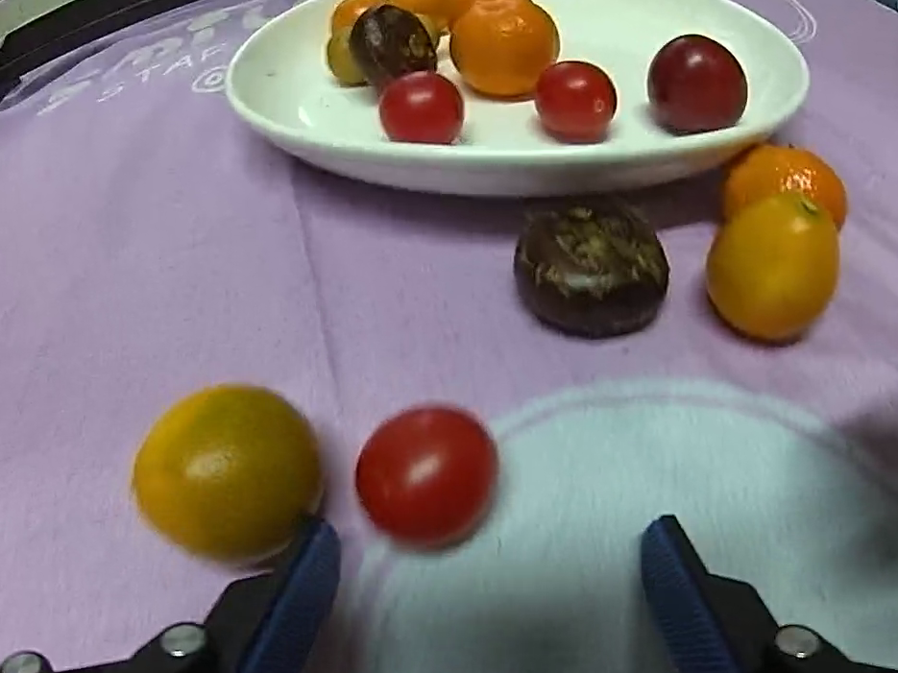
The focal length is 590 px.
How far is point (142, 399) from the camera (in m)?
0.147
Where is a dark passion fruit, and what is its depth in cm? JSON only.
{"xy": [389, 38], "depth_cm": 21.1}
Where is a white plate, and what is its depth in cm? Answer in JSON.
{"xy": [613, 17], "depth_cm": 28.5}
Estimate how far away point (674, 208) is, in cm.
19.1
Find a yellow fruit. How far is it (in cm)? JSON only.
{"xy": [229, 468], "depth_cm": 10.3}
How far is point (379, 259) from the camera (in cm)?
17.6
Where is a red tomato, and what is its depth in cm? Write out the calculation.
Position in the image: (426, 472)
Opposite edges: (407, 544), (443, 406)
Apparent size = sqrt((443 - 407)^2 + (544 - 406)^2) = 143 px
Actual size: about 2.9 cm
Distance from the camera = focal length * actual size / apparent size = 590 * 2.9 / 143 = 12.0 cm
